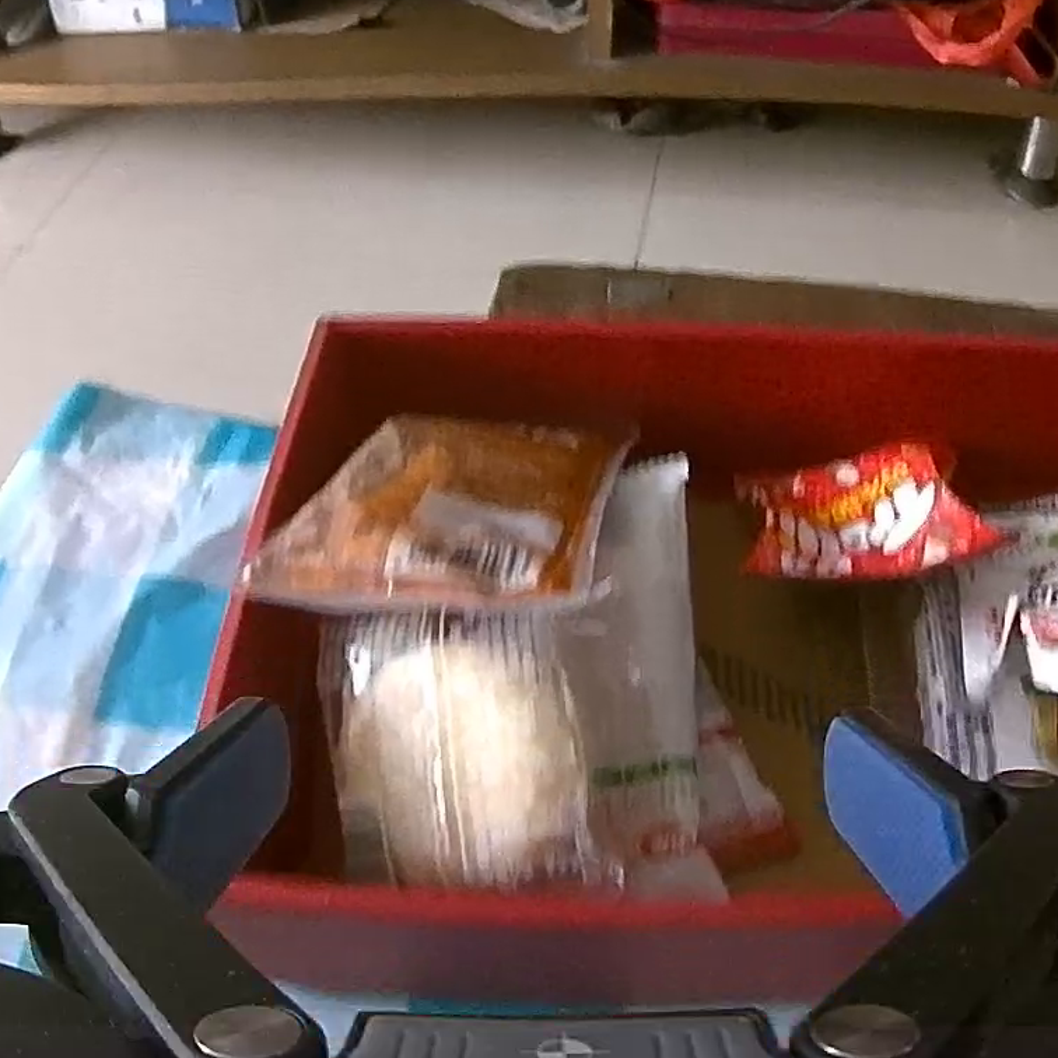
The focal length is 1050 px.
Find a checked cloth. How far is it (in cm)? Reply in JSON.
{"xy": [74, 587], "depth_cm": 32.7}
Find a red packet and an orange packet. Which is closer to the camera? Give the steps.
Red packet: pixel (859, 508), depth ≈ 30.2 cm
Orange packet: pixel (447, 517), depth ≈ 25.2 cm
Comparison: 25.2 < 30.2
Closer: orange packet
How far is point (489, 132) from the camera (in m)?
0.978
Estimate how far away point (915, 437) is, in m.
0.333
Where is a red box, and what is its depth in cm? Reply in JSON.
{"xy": [706, 357], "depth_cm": 31.8}
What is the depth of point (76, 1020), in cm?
5.8
